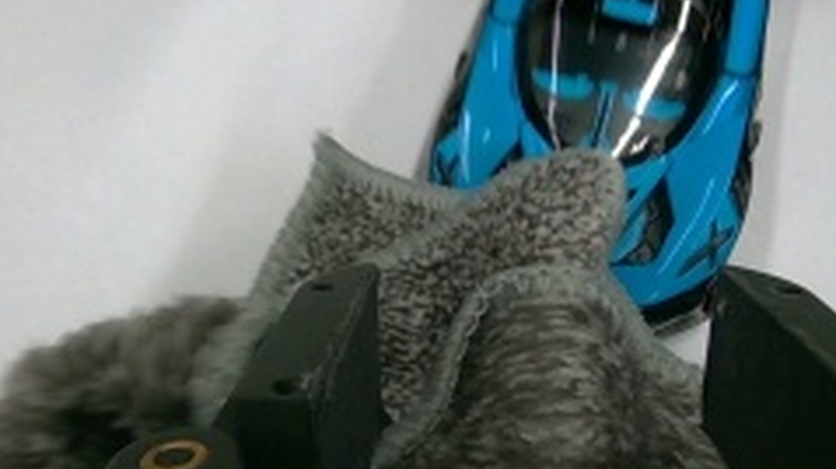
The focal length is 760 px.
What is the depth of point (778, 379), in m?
0.084
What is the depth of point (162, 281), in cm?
17.2
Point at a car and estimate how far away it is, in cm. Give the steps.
Position in the image: (610, 64)
Opposite edges: (486, 0), (758, 91)
Size in pixels = sqrt((758 - 486)**2 + (91 - 0)**2) = 287 px
Real size ~ 6.5 cm
Distance = focal length * real size / size in pixels = 760 * 6.5 / 287 = 17.2 cm
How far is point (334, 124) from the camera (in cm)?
18.8
